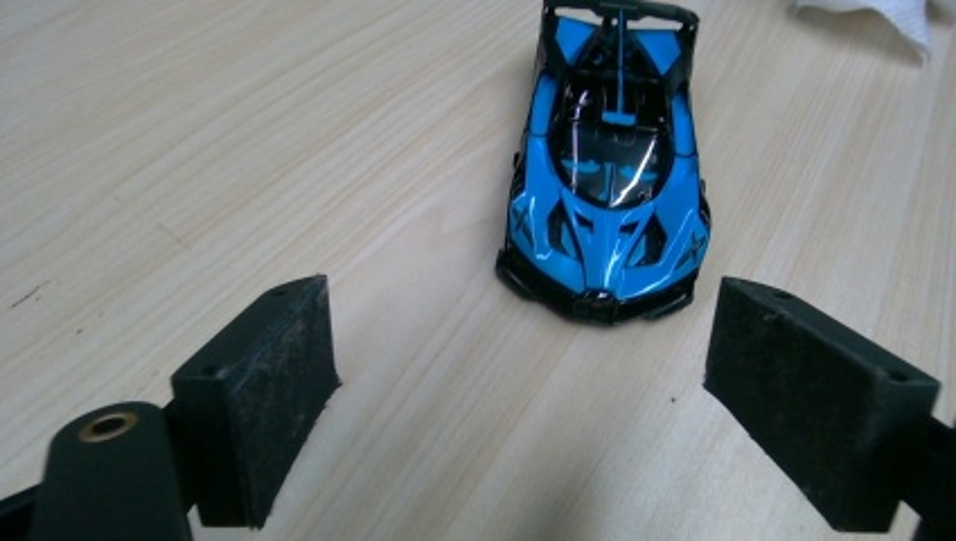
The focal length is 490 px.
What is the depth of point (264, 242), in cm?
18.0
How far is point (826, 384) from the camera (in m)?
0.068
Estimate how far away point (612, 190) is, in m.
0.165
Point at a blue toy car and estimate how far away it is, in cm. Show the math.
Pixel: (603, 253)
Edges: (521, 144), (697, 175)
Size in pixels = √((697 − 521)² + (175 − 144)²) = 179 px
True size ≈ 6.2 cm
Distance from the camera = focal length × true size / size in pixels = 490 × 6.2 / 179 = 17.0 cm
